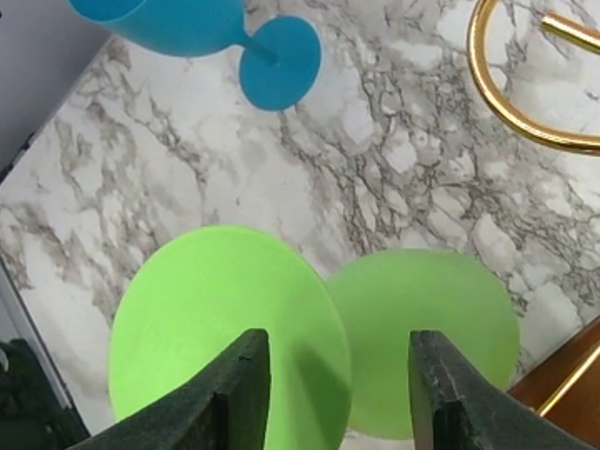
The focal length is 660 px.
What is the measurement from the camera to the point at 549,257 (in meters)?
0.39

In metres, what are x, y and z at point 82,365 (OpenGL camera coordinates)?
(-0.189, -0.124, -0.588)

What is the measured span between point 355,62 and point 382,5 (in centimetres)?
4.4

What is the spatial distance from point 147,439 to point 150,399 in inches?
3.70

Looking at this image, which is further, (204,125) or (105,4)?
(204,125)

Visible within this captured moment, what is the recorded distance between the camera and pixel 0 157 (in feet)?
2.35

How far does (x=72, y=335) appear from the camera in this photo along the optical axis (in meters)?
0.60

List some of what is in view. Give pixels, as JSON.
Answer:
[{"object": "green glass", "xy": [209, 340]}]

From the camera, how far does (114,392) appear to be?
0.18m

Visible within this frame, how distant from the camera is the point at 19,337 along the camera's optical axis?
63.3cm

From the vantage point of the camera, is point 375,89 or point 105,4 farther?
point 375,89

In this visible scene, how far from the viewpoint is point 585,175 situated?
38.4 cm

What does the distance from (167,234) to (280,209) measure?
112 mm

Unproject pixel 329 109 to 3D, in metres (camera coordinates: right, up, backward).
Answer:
(0.022, 0.085, -0.488)

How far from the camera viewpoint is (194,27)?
39.7cm

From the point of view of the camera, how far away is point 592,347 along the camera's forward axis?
0.35m

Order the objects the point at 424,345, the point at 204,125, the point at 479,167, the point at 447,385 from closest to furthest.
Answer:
the point at 447,385 → the point at 424,345 → the point at 479,167 → the point at 204,125

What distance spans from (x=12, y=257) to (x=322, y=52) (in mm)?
369
